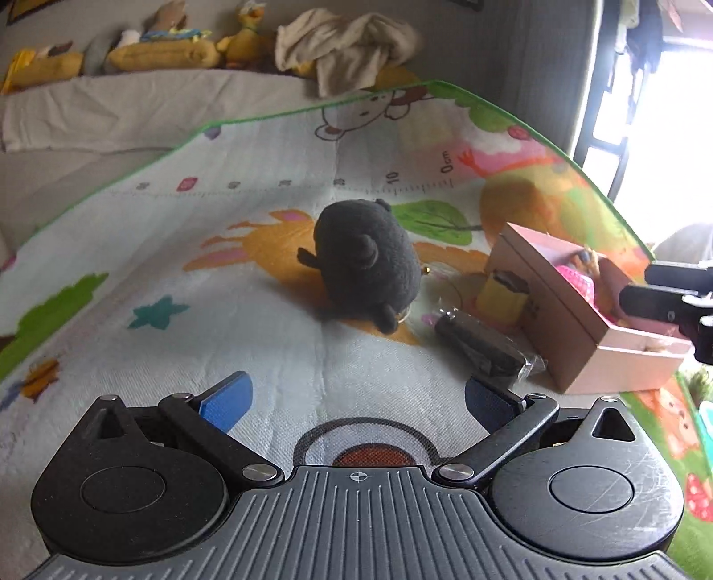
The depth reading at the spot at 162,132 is 34 inches.
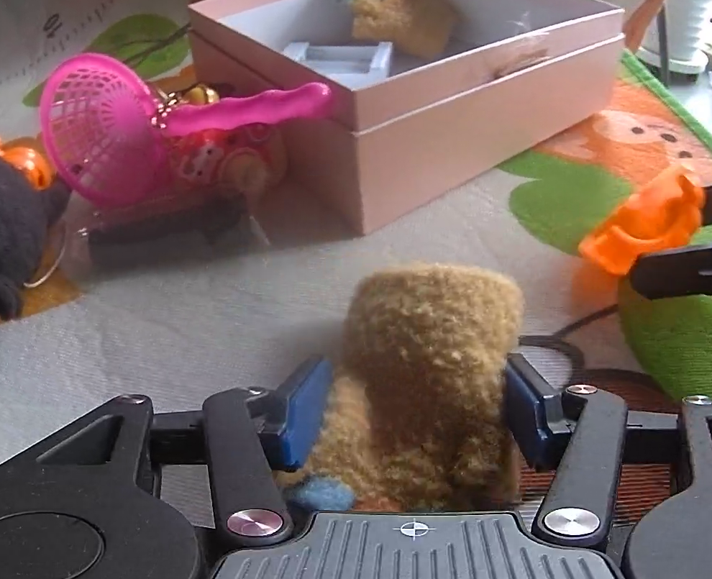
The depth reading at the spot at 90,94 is 9 inches.
